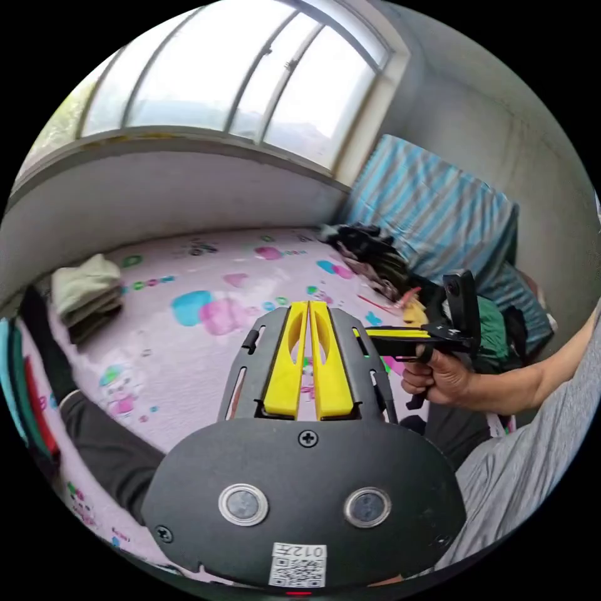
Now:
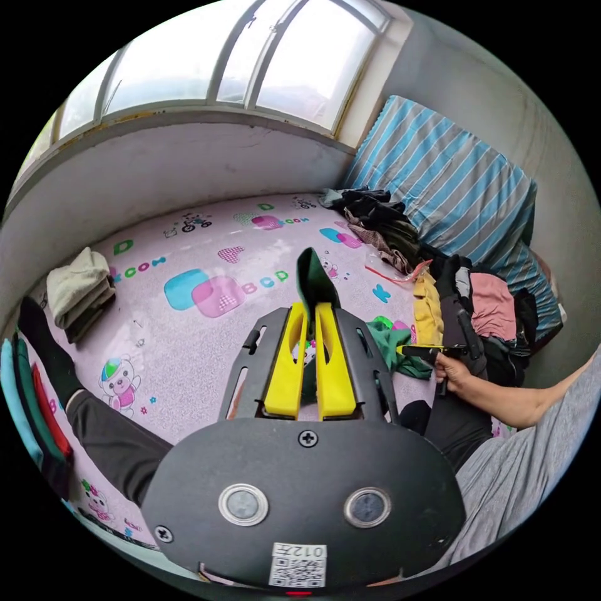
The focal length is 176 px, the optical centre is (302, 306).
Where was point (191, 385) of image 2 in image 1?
[193, 396]
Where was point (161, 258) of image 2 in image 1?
[169, 277]
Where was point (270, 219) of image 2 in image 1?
[271, 250]
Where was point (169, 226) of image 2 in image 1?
[177, 248]
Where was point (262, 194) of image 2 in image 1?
[263, 226]
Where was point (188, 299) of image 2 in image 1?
[194, 317]
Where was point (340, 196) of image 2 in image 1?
[335, 231]
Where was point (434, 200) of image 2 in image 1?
[421, 233]
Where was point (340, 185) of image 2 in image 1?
[336, 221]
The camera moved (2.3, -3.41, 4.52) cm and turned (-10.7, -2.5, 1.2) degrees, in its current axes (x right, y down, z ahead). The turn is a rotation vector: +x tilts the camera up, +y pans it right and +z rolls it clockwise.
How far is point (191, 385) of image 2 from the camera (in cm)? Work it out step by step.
In image 1: (193, 396)
Lens distortion: too large to triangulate
Depth ~ 35.2 cm
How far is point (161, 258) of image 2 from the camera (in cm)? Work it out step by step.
In image 1: (169, 277)
Lens distortion: too large to triangulate
Depth ~ 53.9 cm
